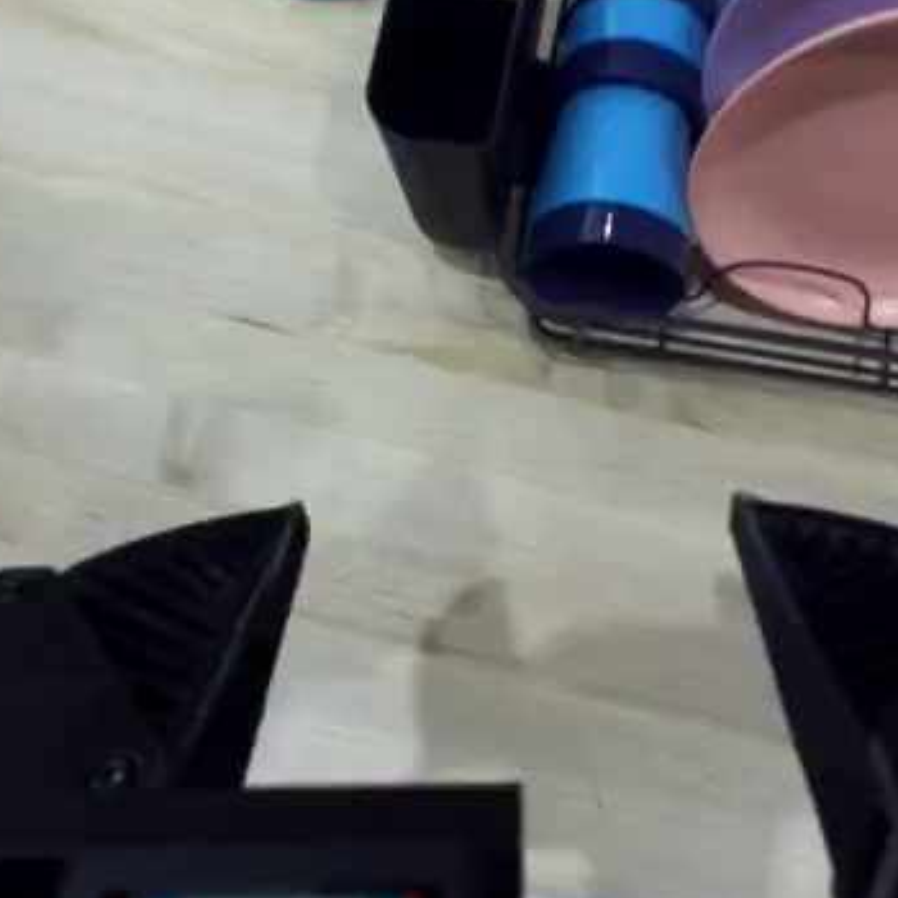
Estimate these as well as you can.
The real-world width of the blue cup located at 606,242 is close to 6.7 cm.
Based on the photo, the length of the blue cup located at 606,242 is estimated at 9.8 cm.
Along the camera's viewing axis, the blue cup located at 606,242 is 38.9 cm out.
